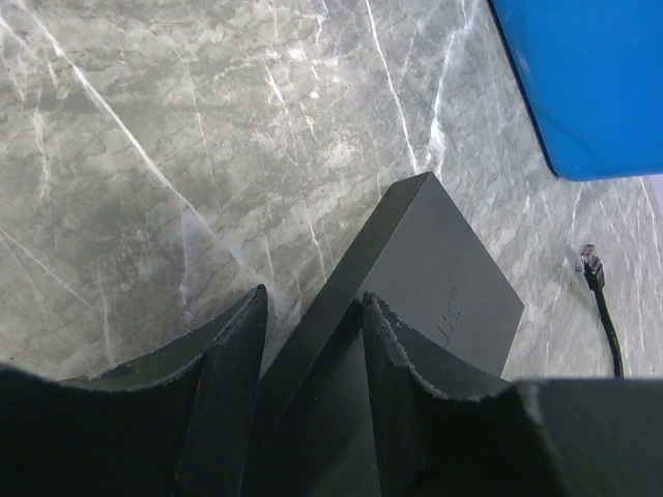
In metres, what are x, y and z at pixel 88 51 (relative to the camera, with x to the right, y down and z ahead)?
(-0.078, -0.064, 0.129)

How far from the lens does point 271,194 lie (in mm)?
164

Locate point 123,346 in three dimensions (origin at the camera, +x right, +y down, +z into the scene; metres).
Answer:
(-0.064, 0.030, 0.125)

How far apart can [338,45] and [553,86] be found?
179 mm

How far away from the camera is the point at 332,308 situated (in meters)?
0.157

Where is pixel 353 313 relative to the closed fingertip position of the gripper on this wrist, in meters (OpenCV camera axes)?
(0.015, 0.006, 0.003)

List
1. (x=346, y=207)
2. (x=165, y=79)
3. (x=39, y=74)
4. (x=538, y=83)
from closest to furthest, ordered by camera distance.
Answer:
(x=39, y=74), (x=165, y=79), (x=346, y=207), (x=538, y=83)

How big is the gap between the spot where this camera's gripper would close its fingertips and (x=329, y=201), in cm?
5.1

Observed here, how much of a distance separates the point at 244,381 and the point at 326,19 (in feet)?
0.558

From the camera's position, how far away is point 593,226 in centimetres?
35.9

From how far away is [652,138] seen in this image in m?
0.254

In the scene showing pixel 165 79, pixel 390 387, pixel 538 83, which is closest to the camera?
pixel 390 387

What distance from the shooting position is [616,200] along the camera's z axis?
0.406m

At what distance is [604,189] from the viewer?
0.388 meters

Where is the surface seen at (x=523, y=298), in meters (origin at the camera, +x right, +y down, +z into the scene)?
(0.130, 0.032, 0.272)

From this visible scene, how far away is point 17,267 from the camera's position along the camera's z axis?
112mm

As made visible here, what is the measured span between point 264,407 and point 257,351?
0.075ft

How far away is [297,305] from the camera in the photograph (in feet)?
0.542

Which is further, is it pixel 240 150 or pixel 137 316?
pixel 240 150

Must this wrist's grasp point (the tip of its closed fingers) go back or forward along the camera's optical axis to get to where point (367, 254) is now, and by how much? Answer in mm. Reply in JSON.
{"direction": "forward", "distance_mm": 20}

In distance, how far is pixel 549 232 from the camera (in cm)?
30.6

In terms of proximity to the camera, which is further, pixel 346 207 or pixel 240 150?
pixel 346 207

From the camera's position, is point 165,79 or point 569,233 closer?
point 165,79

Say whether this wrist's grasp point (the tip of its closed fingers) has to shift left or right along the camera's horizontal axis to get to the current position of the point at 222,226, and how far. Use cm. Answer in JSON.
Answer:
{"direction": "left", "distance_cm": 3.4}

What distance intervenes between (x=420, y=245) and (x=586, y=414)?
0.147m

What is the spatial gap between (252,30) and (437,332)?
0.150m

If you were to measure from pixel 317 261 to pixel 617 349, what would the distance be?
1.052ft
